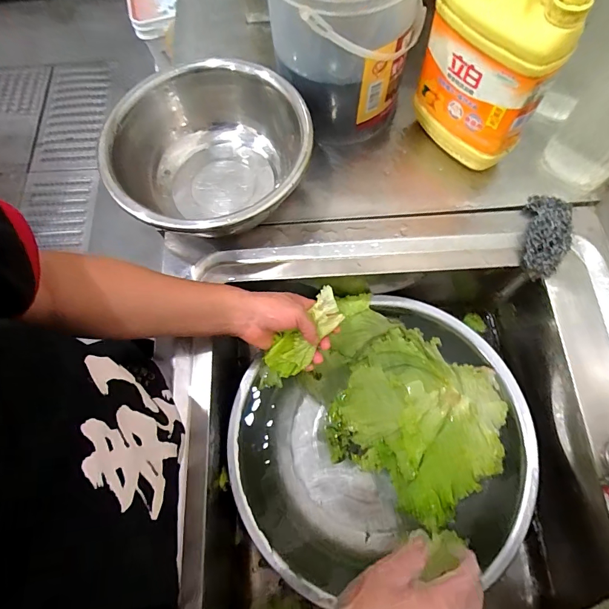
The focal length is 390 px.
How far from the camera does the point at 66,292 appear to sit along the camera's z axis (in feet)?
1.09

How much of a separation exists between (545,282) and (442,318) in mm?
135

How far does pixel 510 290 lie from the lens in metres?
0.55

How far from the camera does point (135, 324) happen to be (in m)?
0.37

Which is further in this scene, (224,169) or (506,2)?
(224,169)

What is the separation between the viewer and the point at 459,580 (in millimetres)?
315

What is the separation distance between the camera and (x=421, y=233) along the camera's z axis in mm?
491

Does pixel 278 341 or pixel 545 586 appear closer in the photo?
pixel 278 341

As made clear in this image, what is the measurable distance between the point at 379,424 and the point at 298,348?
157 millimetres

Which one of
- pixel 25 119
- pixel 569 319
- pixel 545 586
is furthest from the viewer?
pixel 25 119

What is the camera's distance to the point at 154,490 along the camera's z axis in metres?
0.30

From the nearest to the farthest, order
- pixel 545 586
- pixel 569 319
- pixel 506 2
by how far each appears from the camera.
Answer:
pixel 506 2
pixel 569 319
pixel 545 586

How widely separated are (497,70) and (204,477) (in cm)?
51.9

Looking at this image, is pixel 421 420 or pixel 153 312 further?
pixel 421 420

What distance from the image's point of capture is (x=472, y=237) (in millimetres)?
488

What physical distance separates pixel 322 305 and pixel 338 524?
0.30m

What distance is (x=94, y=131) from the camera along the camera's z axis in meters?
1.35

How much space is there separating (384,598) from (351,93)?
48.9 centimetres

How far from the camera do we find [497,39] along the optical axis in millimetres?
369

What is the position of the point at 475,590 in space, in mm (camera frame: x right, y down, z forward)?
(138, 230, 316)

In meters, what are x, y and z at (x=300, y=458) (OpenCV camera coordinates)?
(-0.006, 0.220, 0.559)

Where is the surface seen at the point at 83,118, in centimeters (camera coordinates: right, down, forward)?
(-76.1, -64.0, 134.8)

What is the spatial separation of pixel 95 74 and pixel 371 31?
4.383 ft
